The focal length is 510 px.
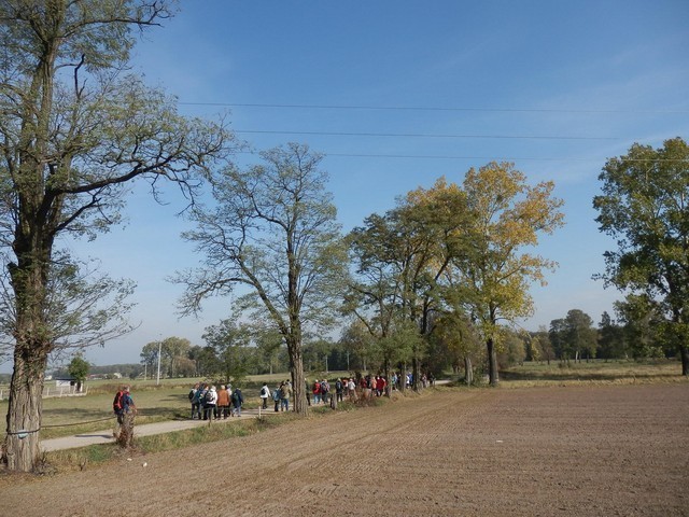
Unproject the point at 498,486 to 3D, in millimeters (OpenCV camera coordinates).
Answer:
(2719, 4008, 8938)

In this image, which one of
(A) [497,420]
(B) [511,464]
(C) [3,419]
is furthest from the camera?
(C) [3,419]

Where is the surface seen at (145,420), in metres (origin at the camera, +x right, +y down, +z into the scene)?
(-8.86, 7.23, 22.66)

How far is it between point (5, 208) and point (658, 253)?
139ft

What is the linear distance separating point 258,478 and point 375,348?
22.0 m

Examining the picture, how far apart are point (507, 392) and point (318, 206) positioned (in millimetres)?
22923

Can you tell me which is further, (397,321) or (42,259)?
(397,321)

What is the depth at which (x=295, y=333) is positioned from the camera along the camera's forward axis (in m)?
23.6

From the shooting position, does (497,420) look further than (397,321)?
No

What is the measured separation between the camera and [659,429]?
601 inches

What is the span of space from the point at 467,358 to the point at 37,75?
140 feet

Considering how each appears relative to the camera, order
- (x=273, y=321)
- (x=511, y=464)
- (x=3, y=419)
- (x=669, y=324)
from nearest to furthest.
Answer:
(x=511, y=464)
(x=273, y=321)
(x=3, y=419)
(x=669, y=324)

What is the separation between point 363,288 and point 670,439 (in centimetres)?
2278

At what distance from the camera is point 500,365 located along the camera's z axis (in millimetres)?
73062

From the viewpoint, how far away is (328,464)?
38.5 feet

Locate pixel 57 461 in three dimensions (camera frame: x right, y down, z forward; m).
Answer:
(-6.80, 4.81, 12.03)

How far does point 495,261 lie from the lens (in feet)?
133

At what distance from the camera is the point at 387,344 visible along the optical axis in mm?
32156

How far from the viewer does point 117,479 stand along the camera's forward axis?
10867mm

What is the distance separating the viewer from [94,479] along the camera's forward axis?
10.9 metres

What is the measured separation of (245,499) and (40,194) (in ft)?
27.4

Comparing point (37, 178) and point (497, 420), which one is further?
point (497, 420)

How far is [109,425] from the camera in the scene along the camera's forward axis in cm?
2098
